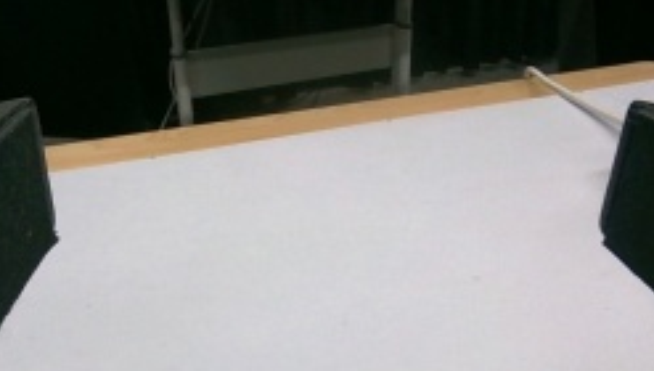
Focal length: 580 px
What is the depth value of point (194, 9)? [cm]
It's about 204.5cm away.
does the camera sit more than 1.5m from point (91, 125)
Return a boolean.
True
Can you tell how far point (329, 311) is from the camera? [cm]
Its depth is about 29.1cm.
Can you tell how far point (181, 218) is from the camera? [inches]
I'd estimate 14.5in.
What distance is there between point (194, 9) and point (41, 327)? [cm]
Around 193.8cm, point to point.
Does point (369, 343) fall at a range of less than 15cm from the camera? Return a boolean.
False
